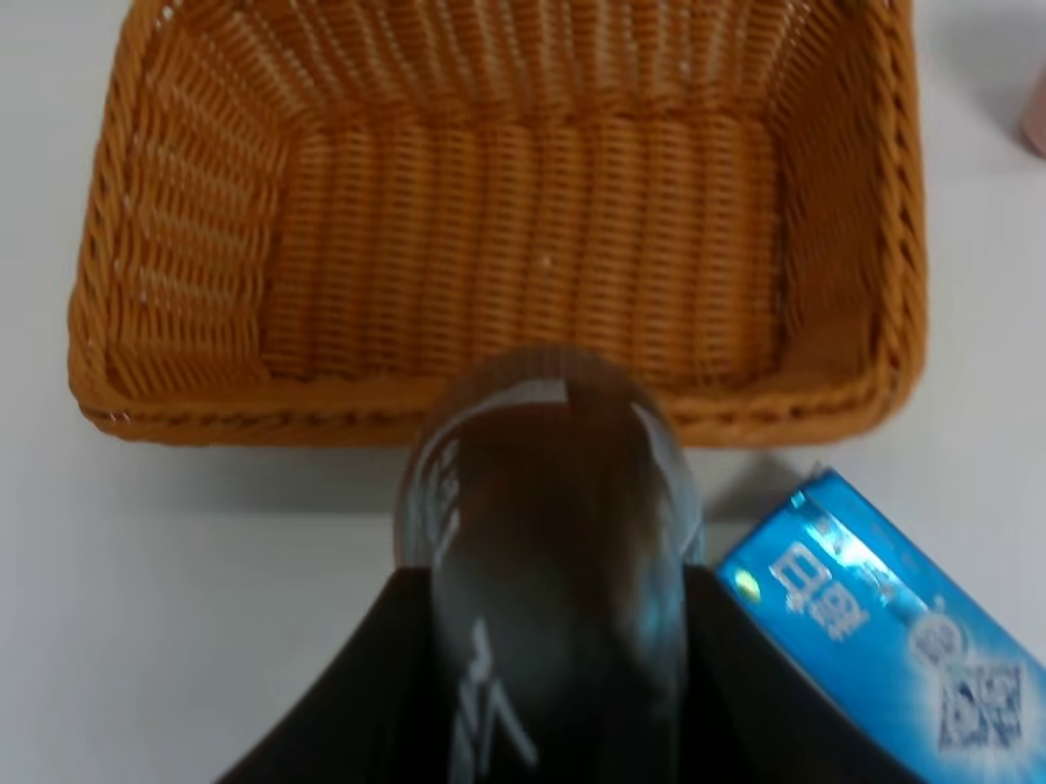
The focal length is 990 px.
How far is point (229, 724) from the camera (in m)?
0.398
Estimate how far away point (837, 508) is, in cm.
33.2
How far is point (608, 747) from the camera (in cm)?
8.0
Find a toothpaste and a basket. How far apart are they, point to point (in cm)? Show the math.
Toothpaste: pixel (867, 637), depth ~ 32.0 cm
Basket: pixel (245, 417), depth ~ 33.4 cm
Difference across the image ~ 21.4 cm
Depth difference = 33.4 - 32.0 = 1.4 cm
Total distance = sqrt(difference across the image**2 + depth difference**2) = sqrt(21.4**2 + 1.4**2) = 21.4 cm
